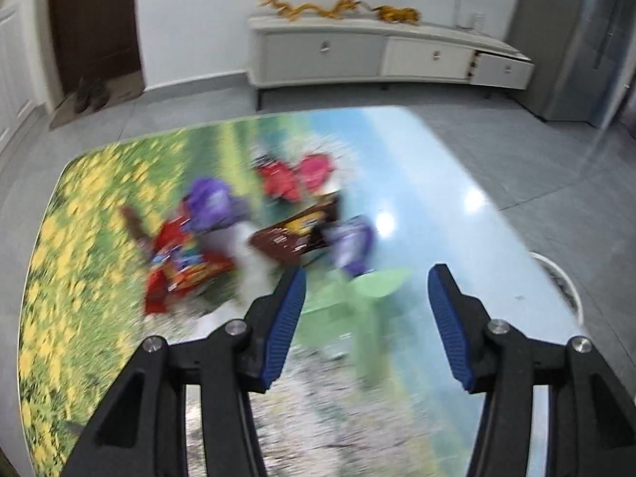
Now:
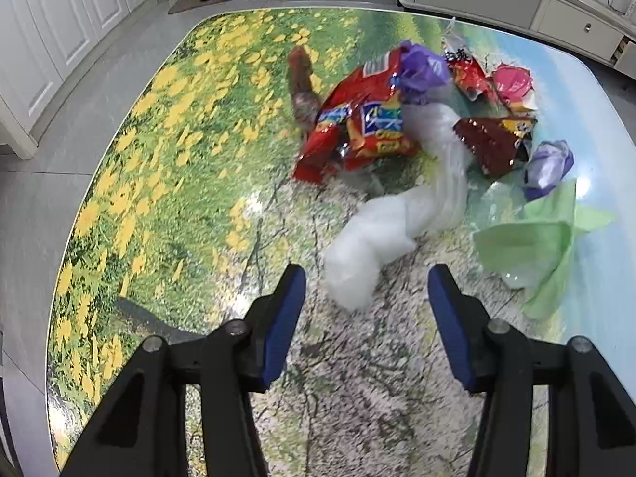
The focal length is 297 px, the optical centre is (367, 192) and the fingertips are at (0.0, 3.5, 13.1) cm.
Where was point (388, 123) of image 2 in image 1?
[191, 260]
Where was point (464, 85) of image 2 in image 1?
[267, 190]
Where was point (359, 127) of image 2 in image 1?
[173, 267]
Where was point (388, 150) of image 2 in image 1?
[201, 277]
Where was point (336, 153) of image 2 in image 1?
[166, 289]
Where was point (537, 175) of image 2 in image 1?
[337, 256]
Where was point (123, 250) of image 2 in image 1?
[58, 384]
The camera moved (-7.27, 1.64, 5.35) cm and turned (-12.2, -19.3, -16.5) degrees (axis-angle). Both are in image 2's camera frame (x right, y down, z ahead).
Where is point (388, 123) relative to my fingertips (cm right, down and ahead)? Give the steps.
Same point in image 1: (191, 260)
Lens distortion: too large to triangulate
Depth by eye ≈ 16.2 cm
Right of the camera = (x - centre x) · depth / focal length = (388 - 367) · 16.2 / 297 = 1.1 cm
Down from the camera = (y - centre y) · depth / focal length = (123 - 192) · 16.2 / 297 = -3.8 cm
Offset = (right, down, depth) - fingertips = (1.1, -3.8, 16.2) - (0.0, 3.5, 13.1) = (1.1, -7.3, 3.1) cm
Would the fingertips close on that exact spot? no
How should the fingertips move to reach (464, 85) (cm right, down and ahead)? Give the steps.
Same point in image 1: (267, 190)
Lens distortion: too large to triangulate
Depth by eye ≈ 23.5 cm
Right of the camera ≈ 8.4 cm
Down from the camera ≈ -9.3 cm
Offset = (right, down, depth) - fingertips = (8.4, -9.3, 23.5) - (0.0, 3.5, 13.1) = (8.4, -12.8, 10.4) cm
Would the fingertips close on that exact spot? no
